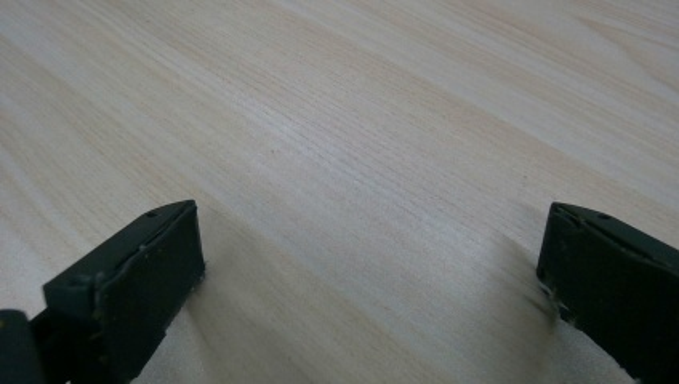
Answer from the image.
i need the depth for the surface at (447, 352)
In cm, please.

9.0

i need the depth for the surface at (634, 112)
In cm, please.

12.4

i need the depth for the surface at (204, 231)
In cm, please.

10.5

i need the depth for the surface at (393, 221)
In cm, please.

10.6

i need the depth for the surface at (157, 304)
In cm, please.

6.8

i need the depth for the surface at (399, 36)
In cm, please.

14.2

